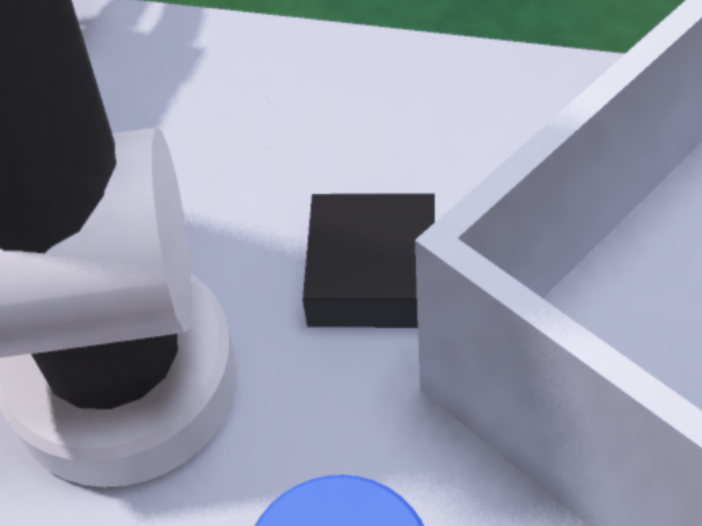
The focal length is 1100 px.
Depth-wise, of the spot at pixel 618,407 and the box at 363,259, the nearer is the spot at pixel 618,407.
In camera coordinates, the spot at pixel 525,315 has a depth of 16 in.
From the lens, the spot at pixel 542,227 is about 19 in away.
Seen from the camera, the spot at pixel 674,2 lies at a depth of 67 in.
